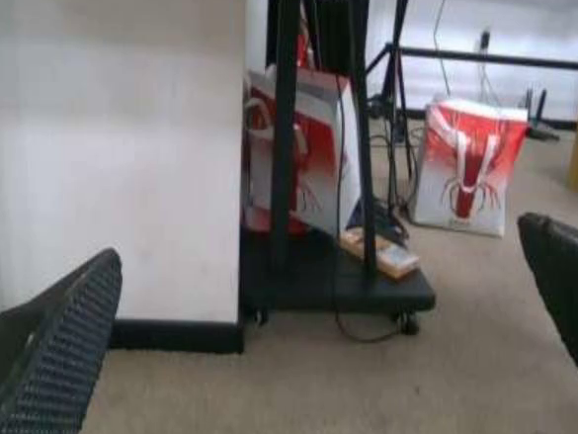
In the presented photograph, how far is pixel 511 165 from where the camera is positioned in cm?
146.7

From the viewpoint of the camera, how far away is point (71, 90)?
0.783 metres

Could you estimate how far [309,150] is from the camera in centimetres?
104.4

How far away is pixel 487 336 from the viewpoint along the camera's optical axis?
3.499ft

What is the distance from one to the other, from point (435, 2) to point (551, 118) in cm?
96.0

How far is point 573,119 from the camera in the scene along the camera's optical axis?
3.074 m

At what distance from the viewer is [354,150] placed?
104.4 centimetres

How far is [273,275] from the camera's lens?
103.6cm

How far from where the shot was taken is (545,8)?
9.615ft

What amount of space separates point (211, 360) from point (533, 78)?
278.6 cm

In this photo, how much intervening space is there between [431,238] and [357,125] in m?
0.609

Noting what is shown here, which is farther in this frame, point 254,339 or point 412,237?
point 412,237

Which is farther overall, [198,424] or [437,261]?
[437,261]

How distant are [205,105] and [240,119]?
63 millimetres

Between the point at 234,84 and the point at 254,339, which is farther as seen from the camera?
the point at 254,339

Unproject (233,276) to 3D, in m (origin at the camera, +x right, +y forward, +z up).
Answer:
(-0.100, 0.900, -0.084)

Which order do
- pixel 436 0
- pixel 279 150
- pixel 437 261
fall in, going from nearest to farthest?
pixel 279 150 → pixel 437 261 → pixel 436 0

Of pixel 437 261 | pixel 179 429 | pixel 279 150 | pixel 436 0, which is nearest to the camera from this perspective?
pixel 179 429

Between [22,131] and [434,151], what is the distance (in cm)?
113.8

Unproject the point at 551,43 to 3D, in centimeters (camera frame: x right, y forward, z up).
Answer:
(164.9, 299.5, 81.0)

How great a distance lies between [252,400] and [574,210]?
152.3cm

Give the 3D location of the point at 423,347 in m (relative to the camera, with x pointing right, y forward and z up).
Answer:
(0.283, 1.009, -0.205)

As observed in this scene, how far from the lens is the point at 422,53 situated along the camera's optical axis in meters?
2.681
